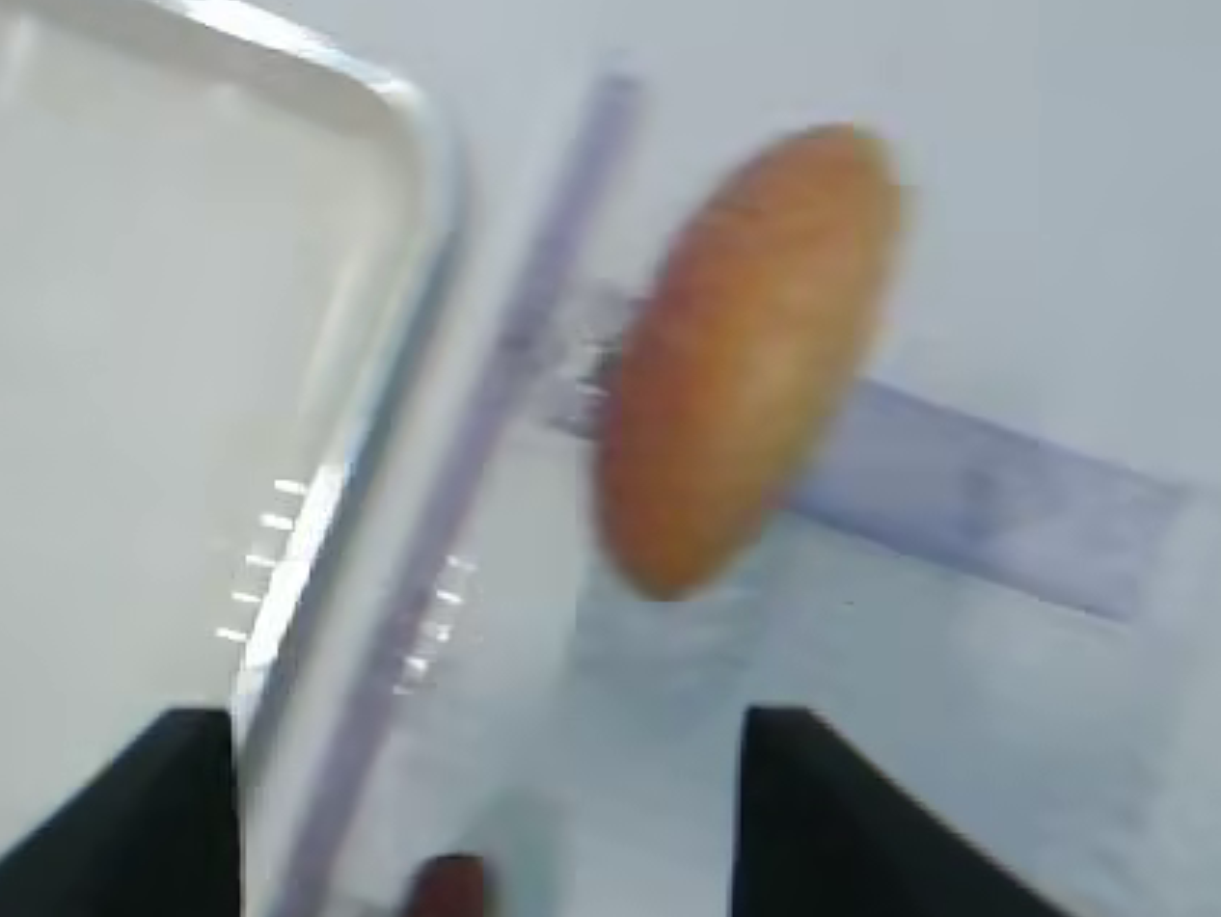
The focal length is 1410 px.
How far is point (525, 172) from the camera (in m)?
0.318
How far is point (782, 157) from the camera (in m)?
0.246
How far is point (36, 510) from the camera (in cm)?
31.4
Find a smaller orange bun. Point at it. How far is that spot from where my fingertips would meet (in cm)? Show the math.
Where the fingertips would meet: at (486, 800), depth ≈ 12.2 cm
Smaller orange bun: at (750, 339), depth ≈ 22.9 cm
Forward = object depth - fingertip depth = 22.9 - 12.2 = 10.7 cm
Right of the fingertips ≈ 4.3 cm
Down from the fingertips ≈ -5.3 cm
Straight-line distance = sqrt(forward^2 + right^2 + down^2) = sqrt(10.7^2 + 4.3^2 + (-5.3)^2) = 12.7 cm
